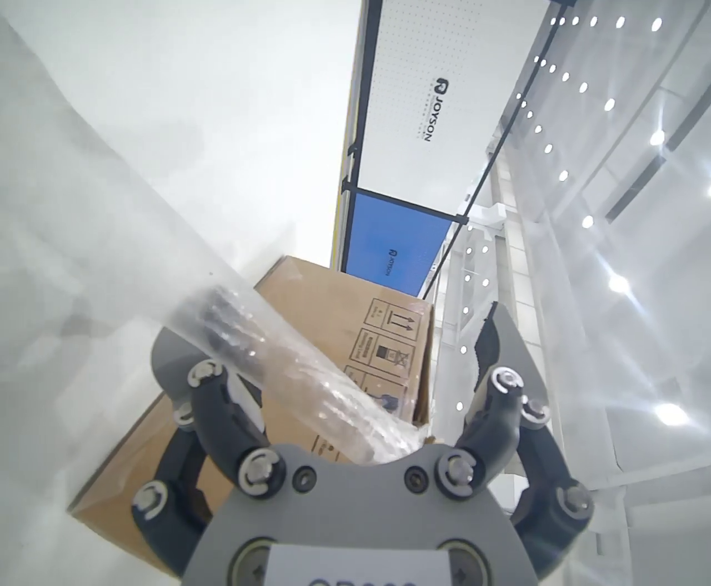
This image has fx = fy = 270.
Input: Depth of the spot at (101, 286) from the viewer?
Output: 10 centimetres
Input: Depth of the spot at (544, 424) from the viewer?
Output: 8 centimetres
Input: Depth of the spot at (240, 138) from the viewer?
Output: 16 centimetres
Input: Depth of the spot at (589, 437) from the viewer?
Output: 426 centimetres
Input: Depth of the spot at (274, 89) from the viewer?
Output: 18 centimetres
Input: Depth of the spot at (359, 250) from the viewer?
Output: 279 centimetres
